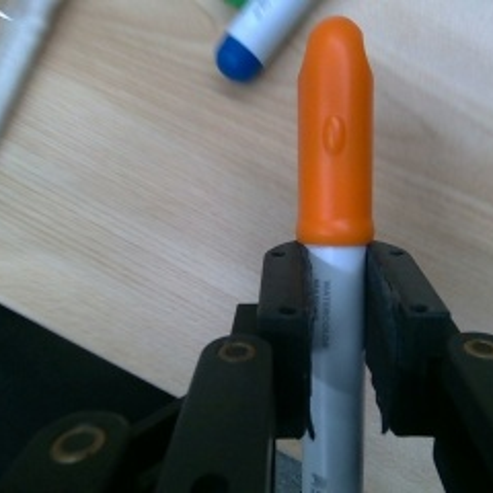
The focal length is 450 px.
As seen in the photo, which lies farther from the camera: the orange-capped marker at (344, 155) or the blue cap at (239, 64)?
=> The blue cap is the more distant one.
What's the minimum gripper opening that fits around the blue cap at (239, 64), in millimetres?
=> I'd say 13 millimetres.
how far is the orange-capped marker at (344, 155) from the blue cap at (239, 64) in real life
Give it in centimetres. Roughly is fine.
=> I get 6 centimetres.
